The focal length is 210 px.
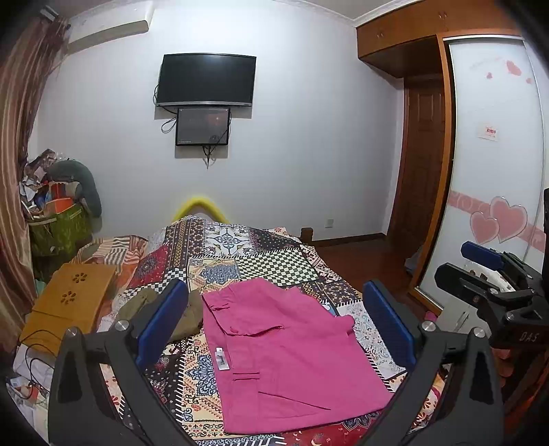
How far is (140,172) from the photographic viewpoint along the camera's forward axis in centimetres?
136.4

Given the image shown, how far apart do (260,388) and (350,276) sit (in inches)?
62.30

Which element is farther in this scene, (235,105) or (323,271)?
(235,105)

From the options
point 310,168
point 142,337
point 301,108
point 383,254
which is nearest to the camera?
point 142,337

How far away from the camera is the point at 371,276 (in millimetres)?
1674

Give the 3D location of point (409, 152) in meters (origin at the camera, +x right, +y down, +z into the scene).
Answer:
(1.486, -0.761, 1.910)

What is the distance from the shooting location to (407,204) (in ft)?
6.568

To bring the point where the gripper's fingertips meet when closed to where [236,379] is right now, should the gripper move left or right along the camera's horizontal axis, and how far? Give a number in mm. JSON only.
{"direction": "left", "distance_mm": 66}

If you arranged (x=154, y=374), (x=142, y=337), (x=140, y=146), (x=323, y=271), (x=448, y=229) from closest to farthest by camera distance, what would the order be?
(x=142, y=337)
(x=154, y=374)
(x=323, y=271)
(x=448, y=229)
(x=140, y=146)

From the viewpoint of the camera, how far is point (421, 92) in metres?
1.542

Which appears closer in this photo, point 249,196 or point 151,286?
point 151,286

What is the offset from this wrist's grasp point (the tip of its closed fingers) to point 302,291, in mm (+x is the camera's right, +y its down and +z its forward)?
(86, 189, 508)

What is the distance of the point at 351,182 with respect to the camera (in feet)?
6.685

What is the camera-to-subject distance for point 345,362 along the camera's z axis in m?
0.337

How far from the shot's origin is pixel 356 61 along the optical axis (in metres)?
1.578

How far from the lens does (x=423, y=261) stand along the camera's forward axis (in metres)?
1.226

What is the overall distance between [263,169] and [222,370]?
156.1cm

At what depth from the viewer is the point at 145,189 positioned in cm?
142.4

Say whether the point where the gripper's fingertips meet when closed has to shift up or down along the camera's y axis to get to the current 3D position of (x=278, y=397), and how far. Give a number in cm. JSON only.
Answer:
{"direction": "down", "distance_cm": 23.8}

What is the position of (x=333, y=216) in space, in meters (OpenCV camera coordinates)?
(0.598, -0.045, 2.109)

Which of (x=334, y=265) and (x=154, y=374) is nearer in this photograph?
(x=154, y=374)

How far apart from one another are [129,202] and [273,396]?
5.595 ft

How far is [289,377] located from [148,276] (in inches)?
23.21

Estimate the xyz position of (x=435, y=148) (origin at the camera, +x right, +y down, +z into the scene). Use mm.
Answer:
(1606, -732, 1565)

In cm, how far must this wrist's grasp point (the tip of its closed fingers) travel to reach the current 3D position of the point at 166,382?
33.8

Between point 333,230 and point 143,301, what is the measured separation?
1982 mm

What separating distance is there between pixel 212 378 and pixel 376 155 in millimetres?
2343
